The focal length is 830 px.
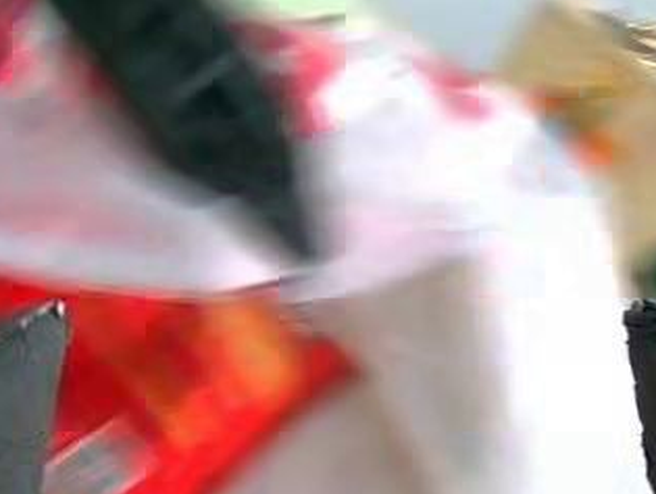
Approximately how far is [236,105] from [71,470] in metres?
0.100

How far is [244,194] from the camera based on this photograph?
14.7 centimetres

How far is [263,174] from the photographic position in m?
0.144

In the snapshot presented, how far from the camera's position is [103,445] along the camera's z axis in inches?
7.55

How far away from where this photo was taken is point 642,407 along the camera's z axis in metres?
0.101

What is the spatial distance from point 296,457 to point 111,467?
48mm

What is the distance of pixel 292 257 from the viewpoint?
0.160m

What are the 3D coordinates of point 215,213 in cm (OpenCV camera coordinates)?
(-2.1, -0.6, 15.2)

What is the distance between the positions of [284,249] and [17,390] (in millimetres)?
80

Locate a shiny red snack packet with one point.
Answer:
(115,392)

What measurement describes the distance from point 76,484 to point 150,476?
1.8cm

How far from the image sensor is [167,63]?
0.137m

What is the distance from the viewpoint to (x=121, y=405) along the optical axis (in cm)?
19.9

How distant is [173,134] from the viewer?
140 millimetres

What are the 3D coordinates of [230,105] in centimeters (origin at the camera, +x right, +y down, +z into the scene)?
(-1.7, -2.4, 13.7)
